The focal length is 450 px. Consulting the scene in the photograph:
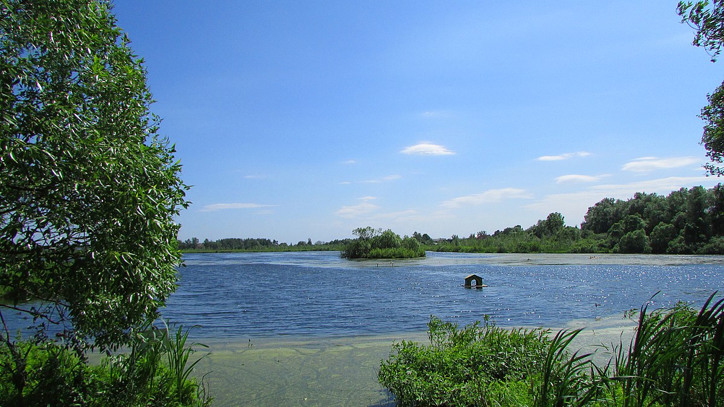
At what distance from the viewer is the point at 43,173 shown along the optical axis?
4211mm

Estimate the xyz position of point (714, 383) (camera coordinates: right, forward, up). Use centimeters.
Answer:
(295, 380, -151)

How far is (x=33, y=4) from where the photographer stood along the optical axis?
452 centimetres

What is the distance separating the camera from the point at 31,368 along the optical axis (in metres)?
5.91

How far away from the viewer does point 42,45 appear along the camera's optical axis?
4477 millimetres

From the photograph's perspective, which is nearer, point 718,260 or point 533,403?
point 533,403

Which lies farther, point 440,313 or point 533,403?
point 440,313

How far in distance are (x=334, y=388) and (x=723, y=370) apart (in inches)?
226

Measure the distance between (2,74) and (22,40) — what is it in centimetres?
44

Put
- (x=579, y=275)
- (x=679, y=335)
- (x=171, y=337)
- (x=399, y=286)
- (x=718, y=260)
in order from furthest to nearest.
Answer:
1. (x=718, y=260)
2. (x=579, y=275)
3. (x=399, y=286)
4. (x=171, y=337)
5. (x=679, y=335)

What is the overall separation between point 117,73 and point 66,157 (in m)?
1.27

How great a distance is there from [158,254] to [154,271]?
191 mm

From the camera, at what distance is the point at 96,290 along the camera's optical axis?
4.43 m

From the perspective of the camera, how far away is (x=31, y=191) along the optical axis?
171 inches

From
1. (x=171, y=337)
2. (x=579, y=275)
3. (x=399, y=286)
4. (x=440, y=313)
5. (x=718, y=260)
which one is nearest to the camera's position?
(x=171, y=337)

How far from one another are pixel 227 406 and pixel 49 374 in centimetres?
282

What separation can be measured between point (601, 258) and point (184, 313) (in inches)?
2295

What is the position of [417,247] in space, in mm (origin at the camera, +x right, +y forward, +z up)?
(9095, 74750, -7256)

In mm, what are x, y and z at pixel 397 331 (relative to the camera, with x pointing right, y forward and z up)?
(1116, 14109, -3996)

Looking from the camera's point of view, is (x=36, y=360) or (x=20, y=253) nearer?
(x=20, y=253)

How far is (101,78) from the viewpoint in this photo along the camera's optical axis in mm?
4715

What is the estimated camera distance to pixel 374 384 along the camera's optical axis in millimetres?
8156

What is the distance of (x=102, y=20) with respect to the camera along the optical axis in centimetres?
508
